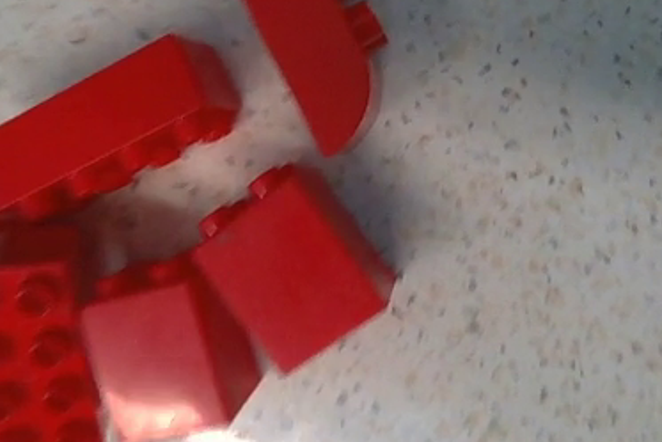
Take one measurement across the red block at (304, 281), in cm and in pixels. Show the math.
Real span ≈ 3.9 cm
Opposite edges: (244, 201), (344, 335)
Span in the image = sqrt((344 - 244)^2 + (335 - 201)^2) = 167 px
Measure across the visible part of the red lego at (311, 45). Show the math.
Real span ≈ 2.5 cm
Opposite edges: (277, 63), (374, 14)
Span in the image = sqrt((374 - 277)^2 + (63 - 14)^2) = 109 px
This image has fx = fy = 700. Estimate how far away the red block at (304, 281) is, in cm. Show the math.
Distance = focal length * real span / span in the image = 700 * 3.9 / 167 = 16.3 cm
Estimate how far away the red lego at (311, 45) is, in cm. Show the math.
Distance = focal length * real span / span in the image = 700 * 2.5 / 109 = 16.1 cm
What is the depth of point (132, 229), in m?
0.204
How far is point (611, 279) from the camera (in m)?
0.181
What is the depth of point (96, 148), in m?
0.169
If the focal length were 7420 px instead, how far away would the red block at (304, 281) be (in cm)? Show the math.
Distance = focal length * real span / span in the image = 7420 * 3.9 / 167 = 173.3 cm
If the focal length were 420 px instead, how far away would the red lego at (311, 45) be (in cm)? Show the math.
Distance = focal length * real span / span in the image = 420 * 2.5 / 109 = 9.6 cm
